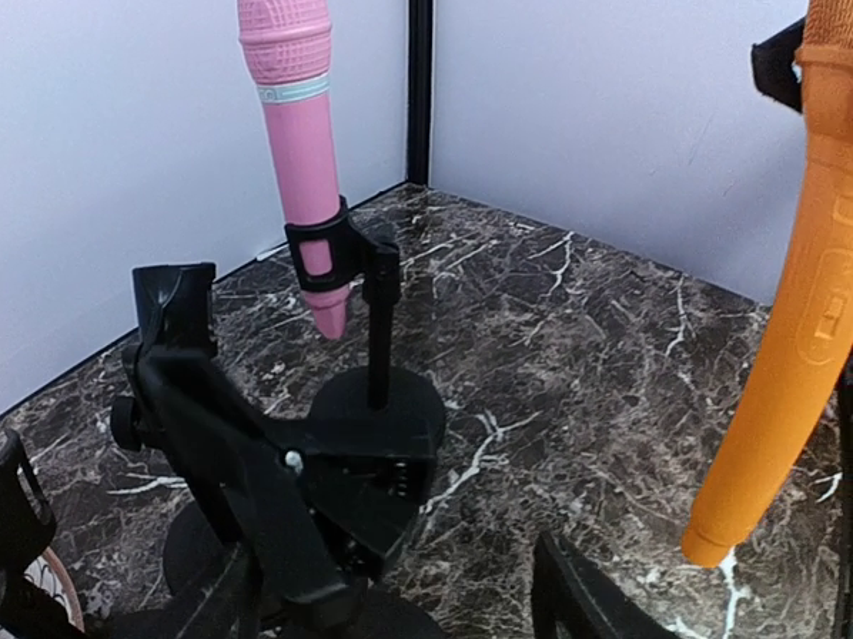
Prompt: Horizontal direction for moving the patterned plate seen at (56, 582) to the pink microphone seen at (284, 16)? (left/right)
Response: right

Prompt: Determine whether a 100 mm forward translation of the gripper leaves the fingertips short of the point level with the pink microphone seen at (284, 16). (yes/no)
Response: yes

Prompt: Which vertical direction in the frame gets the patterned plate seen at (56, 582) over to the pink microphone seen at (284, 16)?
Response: up

